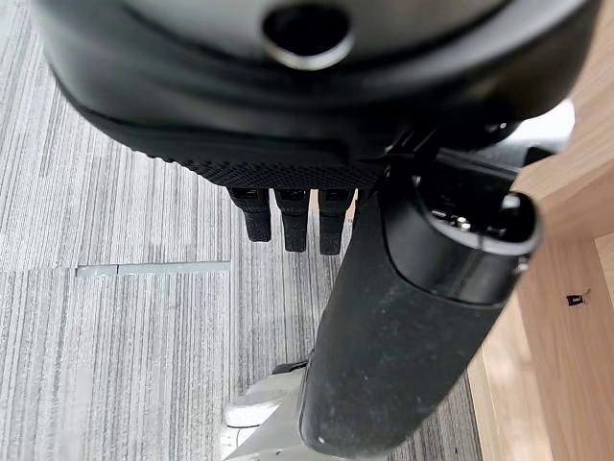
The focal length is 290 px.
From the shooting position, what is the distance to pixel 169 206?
66.4 cm

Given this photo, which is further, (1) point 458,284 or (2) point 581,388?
(2) point 581,388

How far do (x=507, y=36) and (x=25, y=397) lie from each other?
822 millimetres

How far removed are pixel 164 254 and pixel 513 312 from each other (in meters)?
0.745

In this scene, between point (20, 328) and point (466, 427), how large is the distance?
0.907 meters

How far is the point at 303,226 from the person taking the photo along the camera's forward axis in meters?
0.163

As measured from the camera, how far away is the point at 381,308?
0.205 ft

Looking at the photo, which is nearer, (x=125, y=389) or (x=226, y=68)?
(x=226, y=68)

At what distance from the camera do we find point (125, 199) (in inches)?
25.86

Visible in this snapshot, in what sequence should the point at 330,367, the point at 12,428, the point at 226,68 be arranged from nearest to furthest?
1. the point at 226,68
2. the point at 330,367
3. the point at 12,428

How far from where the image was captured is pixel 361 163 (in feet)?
0.224

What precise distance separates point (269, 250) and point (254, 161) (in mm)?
609

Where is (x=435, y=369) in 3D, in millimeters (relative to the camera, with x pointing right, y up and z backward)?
(25, -28, -65)

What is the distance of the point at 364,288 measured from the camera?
0.065 metres

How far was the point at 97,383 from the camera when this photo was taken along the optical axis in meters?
0.552

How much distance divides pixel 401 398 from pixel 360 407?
0.037 ft

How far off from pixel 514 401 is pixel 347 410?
65.9cm

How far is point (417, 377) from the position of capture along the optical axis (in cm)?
6.7

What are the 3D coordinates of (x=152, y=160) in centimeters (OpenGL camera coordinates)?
(-40.1, 18.7, -68.9)

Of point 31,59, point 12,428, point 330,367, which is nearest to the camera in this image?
point 330,367

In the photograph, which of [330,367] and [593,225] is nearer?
[330,367]

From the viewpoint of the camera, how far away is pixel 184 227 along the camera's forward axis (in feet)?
2.150

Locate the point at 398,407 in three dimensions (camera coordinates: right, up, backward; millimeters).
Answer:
(18, -41, -72)
